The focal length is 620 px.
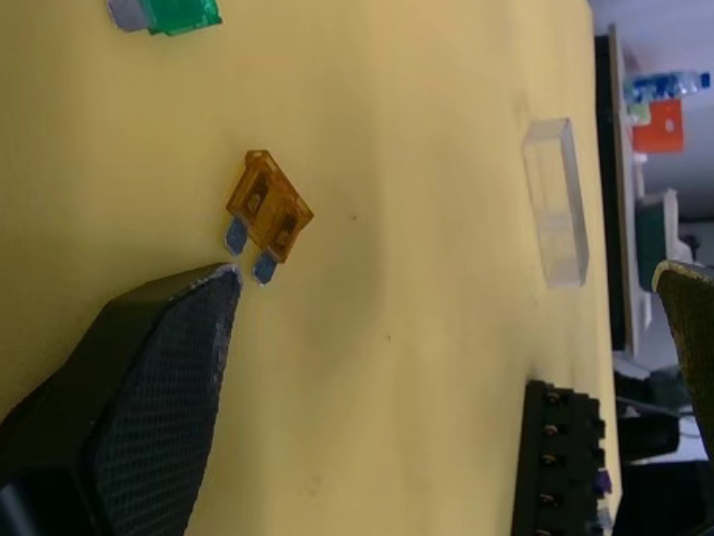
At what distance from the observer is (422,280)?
18.1cm

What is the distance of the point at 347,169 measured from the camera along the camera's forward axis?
5.72 inches

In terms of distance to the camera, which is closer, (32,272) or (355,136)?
(32,272)

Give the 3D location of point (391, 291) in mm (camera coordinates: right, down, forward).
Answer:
(9, 6, 162)

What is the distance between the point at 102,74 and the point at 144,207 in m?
0.020

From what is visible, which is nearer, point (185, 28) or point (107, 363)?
point (107, 363)

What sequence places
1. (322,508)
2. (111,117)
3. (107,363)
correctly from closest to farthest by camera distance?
(107,363)
(111,117)
(322,508)

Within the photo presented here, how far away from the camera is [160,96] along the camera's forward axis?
9.7cm

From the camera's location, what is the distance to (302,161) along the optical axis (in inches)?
5.04

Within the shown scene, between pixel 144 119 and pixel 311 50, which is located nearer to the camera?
pixel 144 119

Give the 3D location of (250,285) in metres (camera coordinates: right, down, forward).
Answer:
(-0.019, 0.003, 0.112)

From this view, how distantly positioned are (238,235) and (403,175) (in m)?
0.077

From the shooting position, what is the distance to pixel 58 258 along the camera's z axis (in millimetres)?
82

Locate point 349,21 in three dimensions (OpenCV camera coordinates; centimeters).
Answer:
(-0.2, -6.2, 15.1)

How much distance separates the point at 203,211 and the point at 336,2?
7.2 cm

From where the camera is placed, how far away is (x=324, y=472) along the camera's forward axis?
0.127 m

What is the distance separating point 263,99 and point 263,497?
0.072m

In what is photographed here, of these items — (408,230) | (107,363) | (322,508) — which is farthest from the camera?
(408,230)

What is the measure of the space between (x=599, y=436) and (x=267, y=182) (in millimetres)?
226

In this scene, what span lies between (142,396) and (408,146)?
128 mm

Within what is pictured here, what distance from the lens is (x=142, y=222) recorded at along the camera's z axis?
0.307 feet

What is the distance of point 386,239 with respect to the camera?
0.162 meters

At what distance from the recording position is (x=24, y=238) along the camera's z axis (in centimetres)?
7.8
